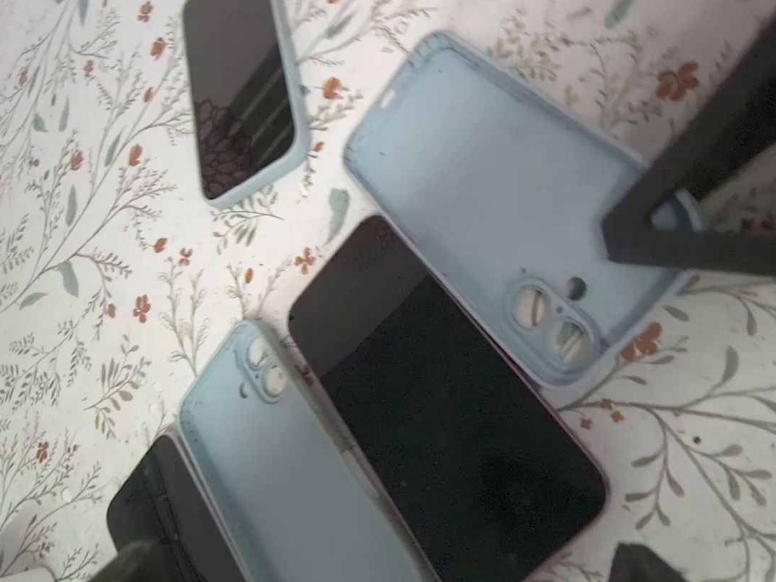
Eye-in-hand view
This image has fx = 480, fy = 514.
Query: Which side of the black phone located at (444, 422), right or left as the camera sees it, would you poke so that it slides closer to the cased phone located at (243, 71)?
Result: right
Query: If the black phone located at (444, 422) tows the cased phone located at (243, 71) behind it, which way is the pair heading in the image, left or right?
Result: right
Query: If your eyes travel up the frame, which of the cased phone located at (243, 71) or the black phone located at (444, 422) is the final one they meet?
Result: the cased phone
